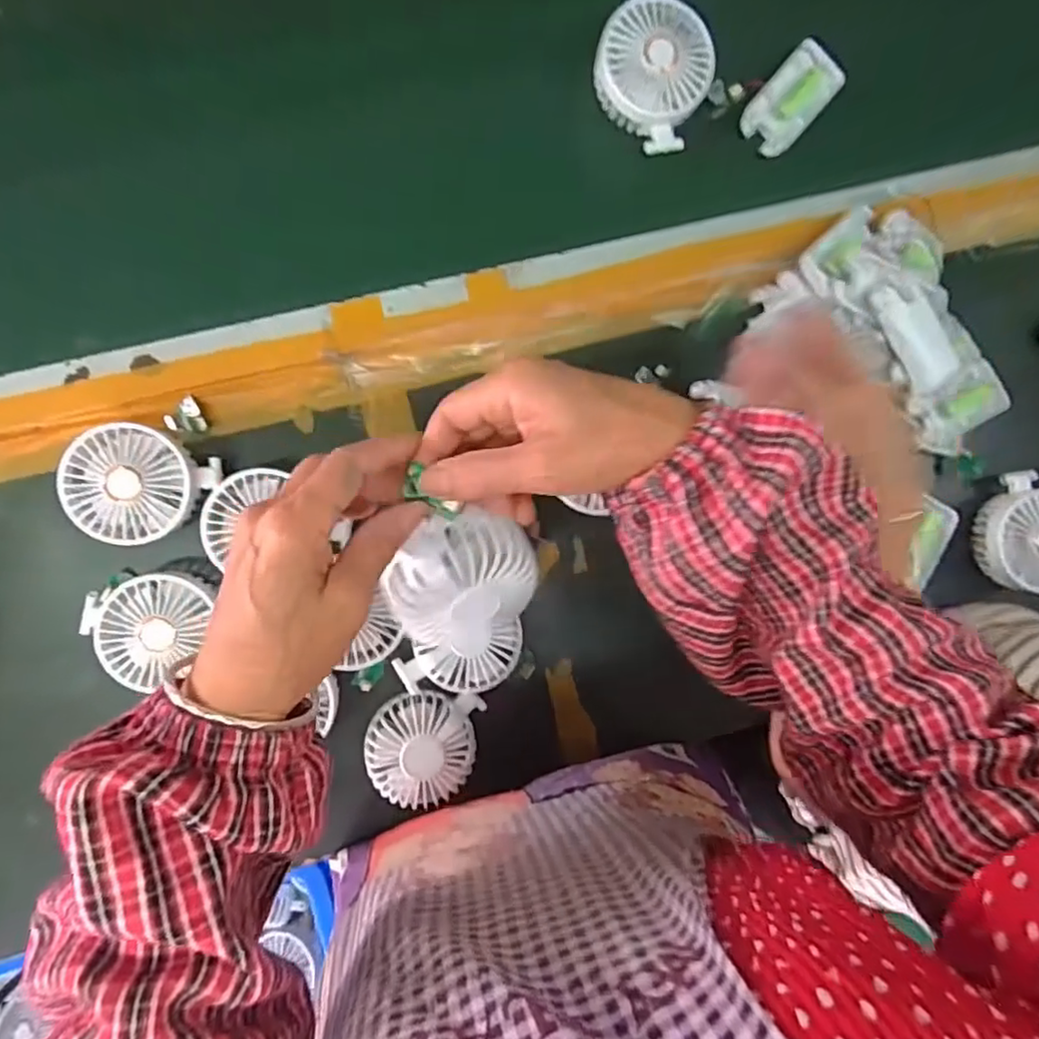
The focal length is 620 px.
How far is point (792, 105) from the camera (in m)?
0.513
